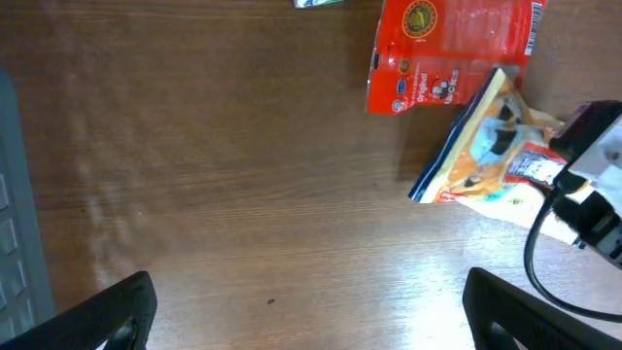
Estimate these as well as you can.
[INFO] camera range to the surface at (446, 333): 384 millimetres
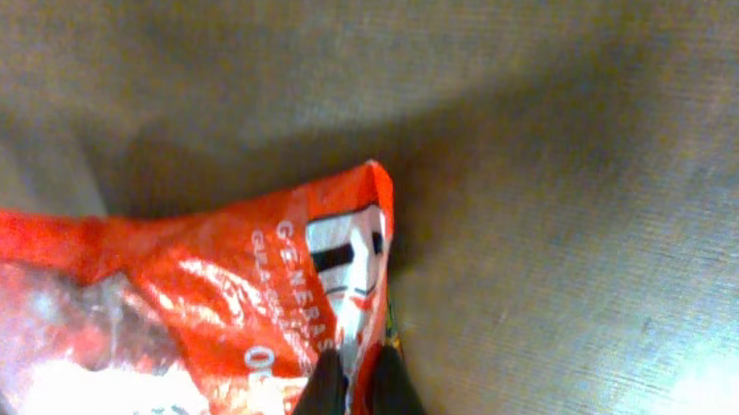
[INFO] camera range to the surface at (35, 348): 141 millimetres
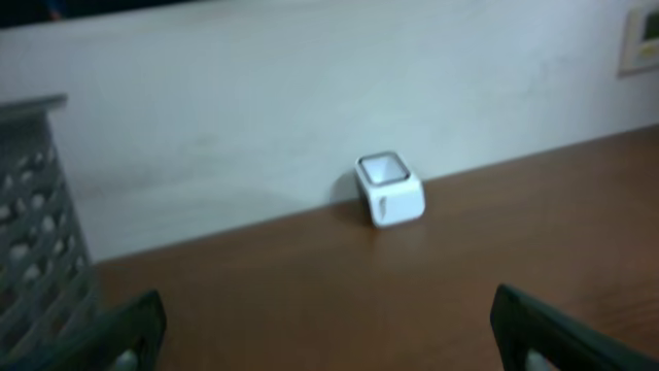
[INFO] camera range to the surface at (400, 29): 587 millimetres
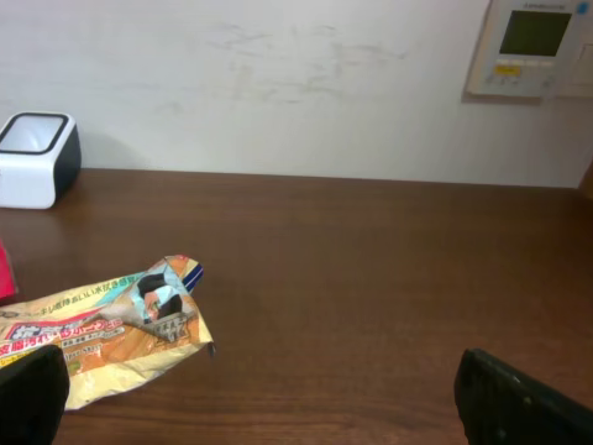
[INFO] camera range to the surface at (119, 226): 453 millimetres
